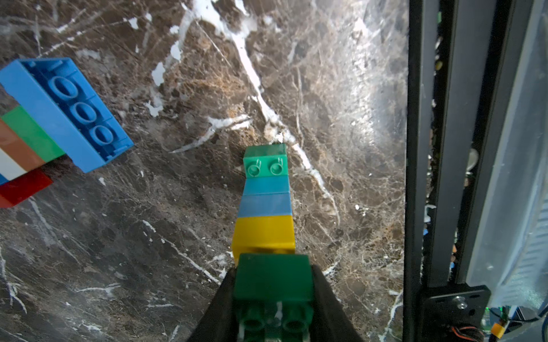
<question>What's the camera's distance to the spot at pixel column 404, row 179, in inches?</question>
<answer>6.4</answer>
<question>2.4in: is the black frame rail located at column 421, row 148 farther than that from the camera? Reply YES or NO.</question>
<answer>YES</answer>
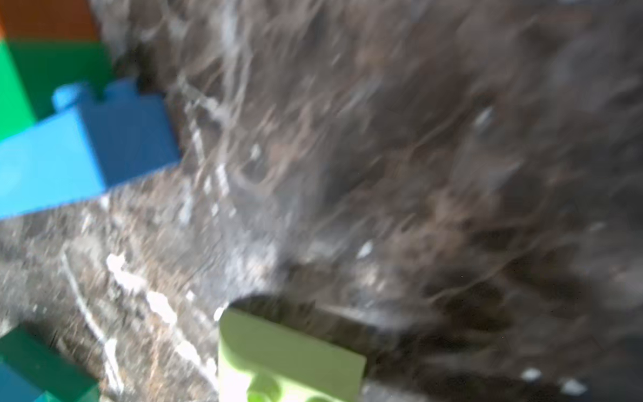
<question>What's the camera's distance to the spot at pixel column 249, row 92, in inches?</question>
<answer>3.8</answer>
<question>5.3in: is the pale green brick located at column 288, row 369 farther than that from the camera? Reply YES or NO.</question>
<answer>NO</answer>
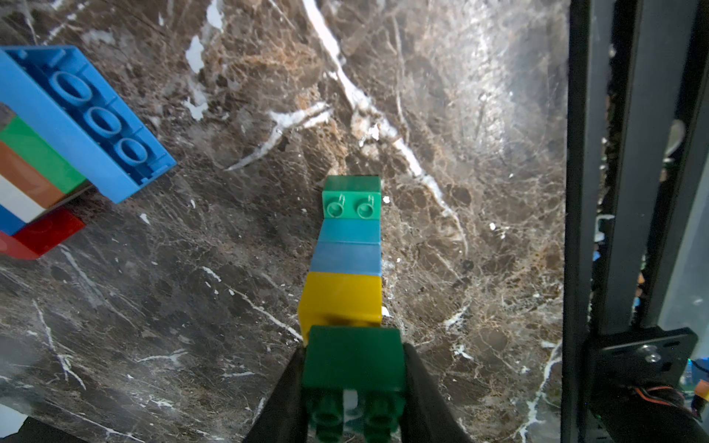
<question>What's the camera's distance to the spot at pixel column 534, row 212, in inches?</question>
<answer>6.1</answer>
<question>6.8in: is the brick stick located at column 344, row 269 farther than that from the camera? Reply YES or NO.</question>
<answer>NO</answer>
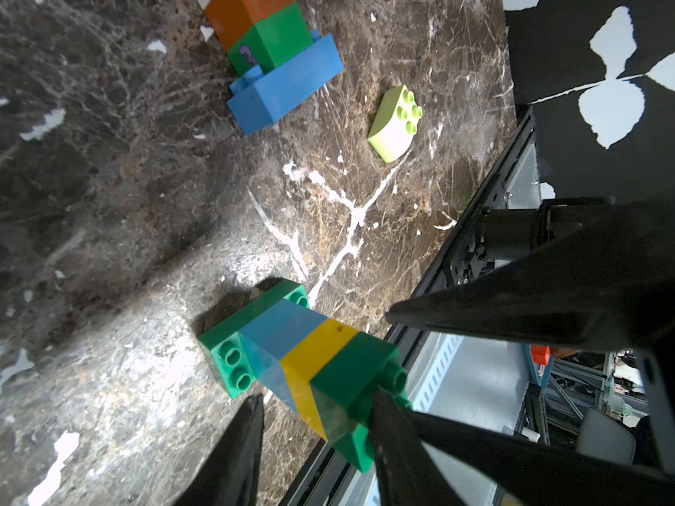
<question>What's the camera's distance to the lime-cream curved brick located at column 396, row 122, in inches?</question>
<answer>9.1</answer>
<question>11in: is the spot at pixel column 281, row 235 farther than that from the camera? Reply YES or NO.</question>
<answer>NO</answer>
